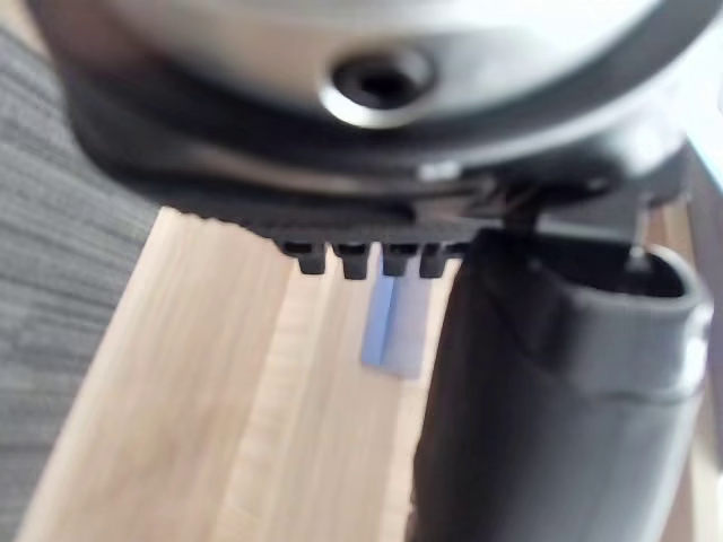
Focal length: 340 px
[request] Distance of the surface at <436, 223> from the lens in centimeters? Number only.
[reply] 6.0
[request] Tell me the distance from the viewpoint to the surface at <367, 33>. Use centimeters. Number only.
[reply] 4.1
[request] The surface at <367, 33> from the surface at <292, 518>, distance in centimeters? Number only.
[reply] 45.6
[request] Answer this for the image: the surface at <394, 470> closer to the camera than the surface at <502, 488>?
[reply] no
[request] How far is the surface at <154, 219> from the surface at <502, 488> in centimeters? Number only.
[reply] 81.5
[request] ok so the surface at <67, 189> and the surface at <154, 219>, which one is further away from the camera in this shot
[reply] surface at <154, 219>
